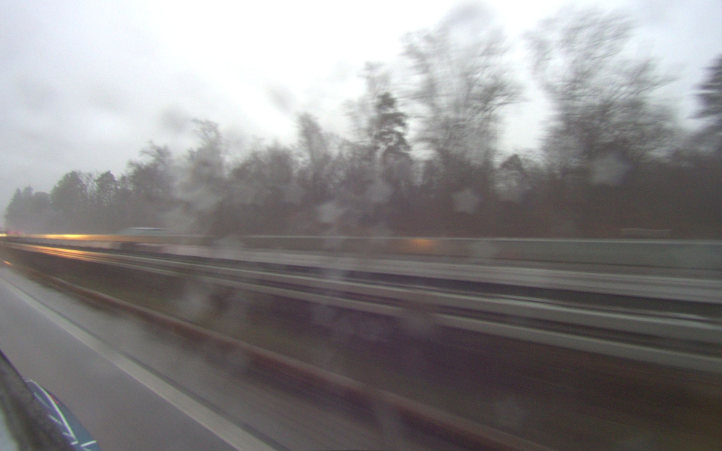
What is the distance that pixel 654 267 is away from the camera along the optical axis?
8.92 ft

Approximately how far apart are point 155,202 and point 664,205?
7063 cm

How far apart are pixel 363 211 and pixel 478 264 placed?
4.76 feet

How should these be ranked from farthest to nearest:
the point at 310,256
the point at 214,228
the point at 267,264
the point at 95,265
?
the point at 214,228, the point at 95,265, the point at 267,264, the point at 310,256

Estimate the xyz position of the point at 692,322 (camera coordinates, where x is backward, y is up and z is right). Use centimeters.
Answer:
(-272, -69, 245)

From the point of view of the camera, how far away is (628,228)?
2.81 metres

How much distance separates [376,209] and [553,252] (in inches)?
71.7

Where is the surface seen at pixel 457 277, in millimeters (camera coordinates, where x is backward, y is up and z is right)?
(-4046, -553, 1094)

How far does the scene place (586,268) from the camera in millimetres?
3028

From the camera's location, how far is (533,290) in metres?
3.77

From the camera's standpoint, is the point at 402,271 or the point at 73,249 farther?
the point at 73,249

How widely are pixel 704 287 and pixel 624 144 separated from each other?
3004cm

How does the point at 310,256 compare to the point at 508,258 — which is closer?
the point at 508,258

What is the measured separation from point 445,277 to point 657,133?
3287cm

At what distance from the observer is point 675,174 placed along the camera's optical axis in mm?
22834

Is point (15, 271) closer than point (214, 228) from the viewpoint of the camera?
Yes

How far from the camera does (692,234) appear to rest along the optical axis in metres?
2.69

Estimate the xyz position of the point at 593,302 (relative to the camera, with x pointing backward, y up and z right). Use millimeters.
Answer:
(-3389, -689, 2155)

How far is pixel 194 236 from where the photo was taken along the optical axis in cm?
778

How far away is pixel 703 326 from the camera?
247cm

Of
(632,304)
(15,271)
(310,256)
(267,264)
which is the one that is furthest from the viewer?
(15,271)

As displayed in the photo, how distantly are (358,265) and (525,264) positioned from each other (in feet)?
6.28

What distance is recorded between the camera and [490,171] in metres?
30.0
